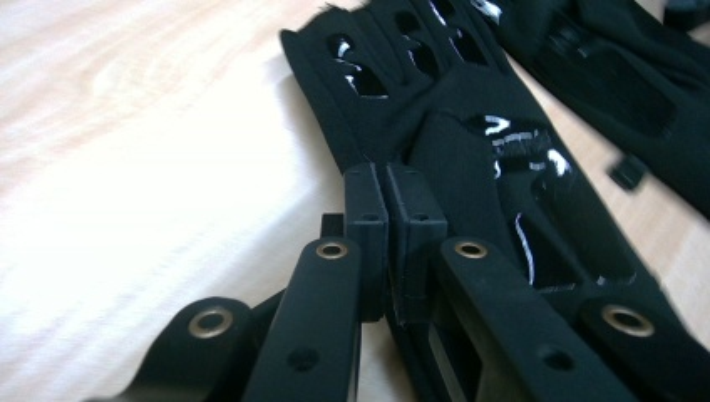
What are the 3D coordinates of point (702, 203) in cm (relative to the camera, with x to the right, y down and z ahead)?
(15.5, 0.1, 16.1)

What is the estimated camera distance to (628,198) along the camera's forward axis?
0.157 meters

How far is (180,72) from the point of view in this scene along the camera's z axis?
0.139m

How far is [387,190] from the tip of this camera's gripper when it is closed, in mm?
12

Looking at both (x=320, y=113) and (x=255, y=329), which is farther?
(x=320, y=113)

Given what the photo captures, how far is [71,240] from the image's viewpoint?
0.109 m

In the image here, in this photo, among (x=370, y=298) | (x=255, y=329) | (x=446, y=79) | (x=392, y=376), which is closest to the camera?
(x=255, y=329)

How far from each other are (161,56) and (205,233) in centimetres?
7.6

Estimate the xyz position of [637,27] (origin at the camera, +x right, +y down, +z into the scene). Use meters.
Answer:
(0.154, -0.095, 0.197)

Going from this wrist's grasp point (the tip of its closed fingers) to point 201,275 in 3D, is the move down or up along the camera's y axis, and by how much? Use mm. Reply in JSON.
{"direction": "down", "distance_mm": 21}

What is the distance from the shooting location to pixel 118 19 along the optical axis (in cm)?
14.4

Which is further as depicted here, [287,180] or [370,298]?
[287,180]

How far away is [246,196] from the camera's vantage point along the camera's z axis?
0.408ft

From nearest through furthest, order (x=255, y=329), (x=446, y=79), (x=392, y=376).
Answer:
(x=255, y=329) → (x=392, y=376) → (x=446, y=79)

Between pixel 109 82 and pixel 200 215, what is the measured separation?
63 mm

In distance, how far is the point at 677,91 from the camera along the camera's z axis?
0.186 m

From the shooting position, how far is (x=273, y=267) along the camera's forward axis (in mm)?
117

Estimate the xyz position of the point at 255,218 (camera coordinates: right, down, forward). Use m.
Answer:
(-0.033, 0.006, 0.122)

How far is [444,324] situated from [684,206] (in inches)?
6.21

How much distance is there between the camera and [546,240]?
0.400ft

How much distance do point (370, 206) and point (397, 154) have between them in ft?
0.164

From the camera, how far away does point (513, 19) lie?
187 mm

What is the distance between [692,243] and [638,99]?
0.240 ft

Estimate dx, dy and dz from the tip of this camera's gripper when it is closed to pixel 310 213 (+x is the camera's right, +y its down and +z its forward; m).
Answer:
(-0.025, 0.002, 0.015)

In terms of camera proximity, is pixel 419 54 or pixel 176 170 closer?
pixel 176 170

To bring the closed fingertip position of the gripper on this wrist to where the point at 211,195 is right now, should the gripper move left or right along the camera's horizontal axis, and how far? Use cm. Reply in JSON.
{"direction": "left", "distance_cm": 5.8}
